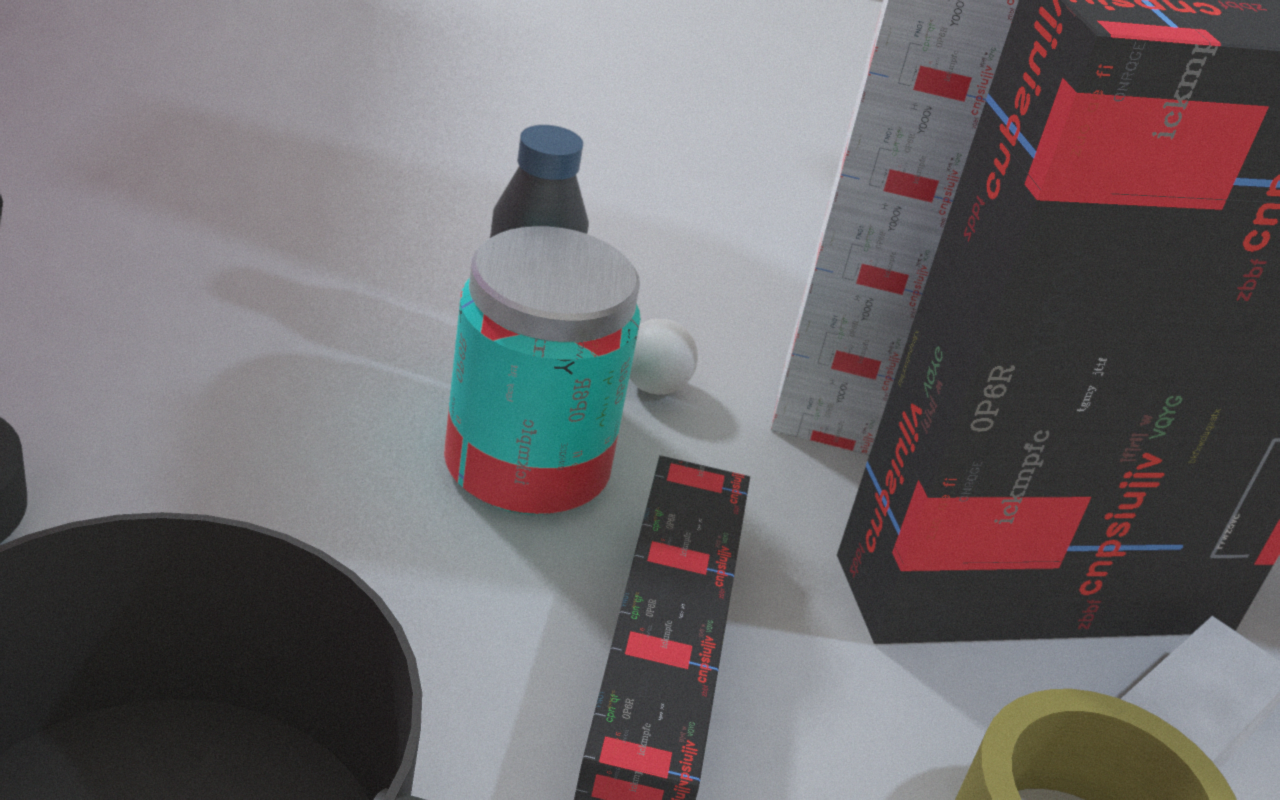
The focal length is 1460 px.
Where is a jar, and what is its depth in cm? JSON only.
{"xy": [541, 369], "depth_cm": 62.4}
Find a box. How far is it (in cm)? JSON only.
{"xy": [667, 639], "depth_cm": 57.9}
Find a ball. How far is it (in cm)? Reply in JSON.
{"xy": [663, 357], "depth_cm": 74.7}
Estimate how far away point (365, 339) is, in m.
0.771
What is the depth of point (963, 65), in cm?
63.4
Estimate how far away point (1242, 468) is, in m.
0.623
